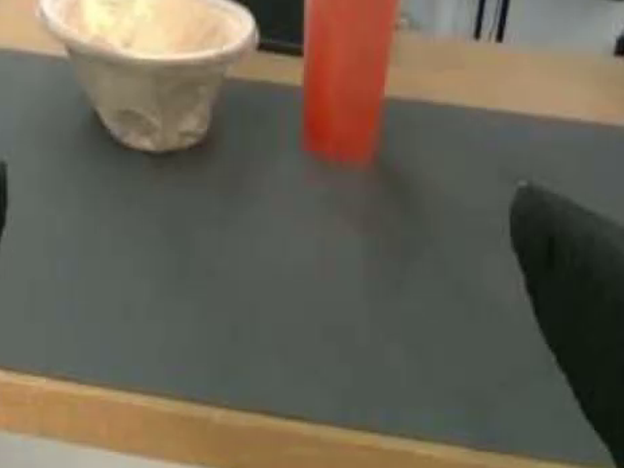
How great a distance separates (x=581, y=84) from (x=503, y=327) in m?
0.453

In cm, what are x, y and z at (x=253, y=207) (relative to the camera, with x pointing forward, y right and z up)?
(42.0, -3.8, 1.3)

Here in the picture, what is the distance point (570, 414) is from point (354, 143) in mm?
224

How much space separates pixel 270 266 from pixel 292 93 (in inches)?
10.07

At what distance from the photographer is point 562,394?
324mm

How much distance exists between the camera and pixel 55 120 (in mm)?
483

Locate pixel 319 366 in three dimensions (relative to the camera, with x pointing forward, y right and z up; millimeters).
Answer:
(314, 2, -46)

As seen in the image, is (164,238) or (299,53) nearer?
(164,238)

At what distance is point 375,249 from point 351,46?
11.7cm

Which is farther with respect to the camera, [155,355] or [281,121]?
[281,121]

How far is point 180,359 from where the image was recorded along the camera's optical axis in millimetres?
301

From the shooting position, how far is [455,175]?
504mm

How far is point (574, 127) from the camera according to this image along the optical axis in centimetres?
61.8

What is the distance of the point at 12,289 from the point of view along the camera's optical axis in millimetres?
316

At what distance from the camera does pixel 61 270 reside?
0.336 metres

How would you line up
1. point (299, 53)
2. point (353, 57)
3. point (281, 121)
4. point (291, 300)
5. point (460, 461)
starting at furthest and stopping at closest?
1. point (299, 53)
2. point (281, 121)
3. point (353, 57)
4. point (291, 300)
5. point (460, 461)

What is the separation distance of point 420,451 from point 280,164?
0.754 ft

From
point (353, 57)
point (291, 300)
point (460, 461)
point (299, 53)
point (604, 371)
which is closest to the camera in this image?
point (604, 371)

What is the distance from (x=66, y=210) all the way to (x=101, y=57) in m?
0.074

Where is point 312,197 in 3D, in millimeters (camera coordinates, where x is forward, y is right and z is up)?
(446, -1, 19)

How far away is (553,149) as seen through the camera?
0.567 m

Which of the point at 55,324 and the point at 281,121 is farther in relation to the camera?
the point at 281,121

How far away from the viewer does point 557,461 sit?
29.0cm
